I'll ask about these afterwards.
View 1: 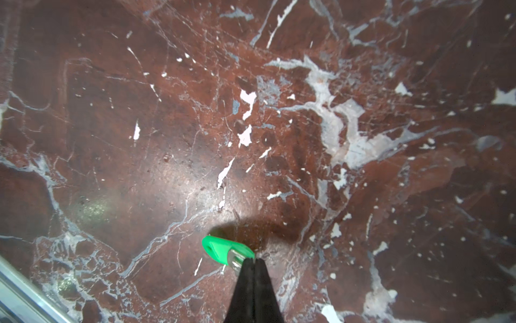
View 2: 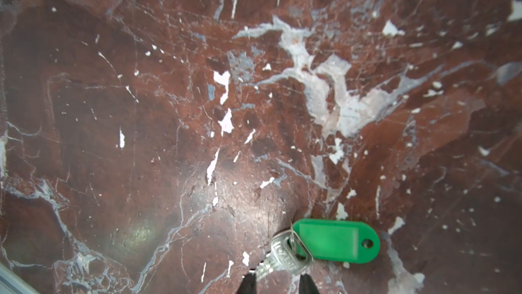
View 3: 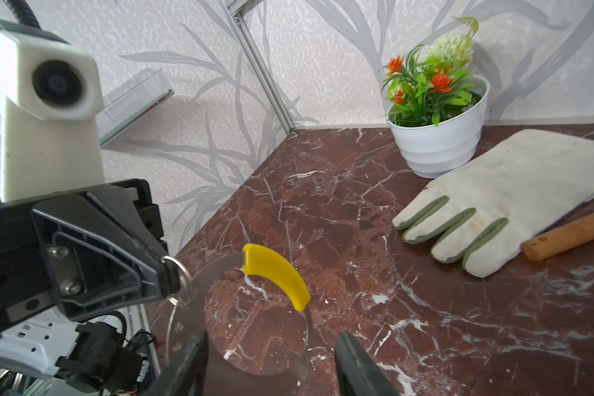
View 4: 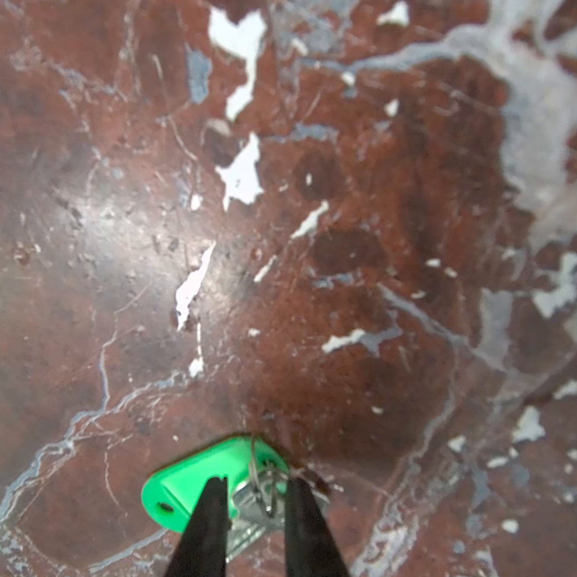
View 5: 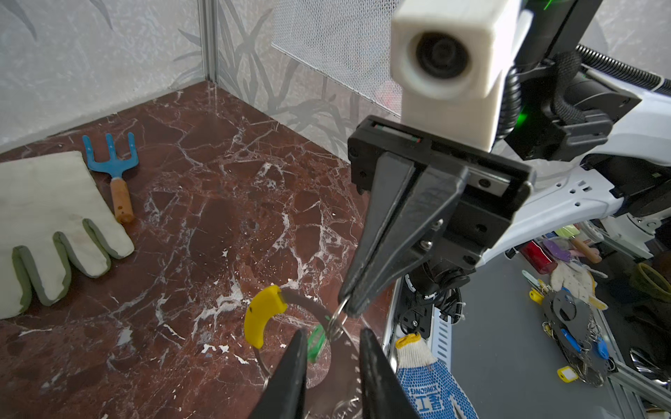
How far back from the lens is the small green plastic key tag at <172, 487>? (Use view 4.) Approx. 11.7 centimeters.
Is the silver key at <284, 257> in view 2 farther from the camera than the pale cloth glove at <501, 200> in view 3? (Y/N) N.
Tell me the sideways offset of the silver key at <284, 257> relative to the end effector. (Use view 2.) Right by 0.7 centimeters.
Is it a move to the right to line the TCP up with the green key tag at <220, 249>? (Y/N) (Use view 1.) N.
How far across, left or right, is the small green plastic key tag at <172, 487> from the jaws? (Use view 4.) Left by 2.2 centimeters.
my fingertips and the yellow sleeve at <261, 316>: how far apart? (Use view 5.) Approx. 8.3 centimeters.
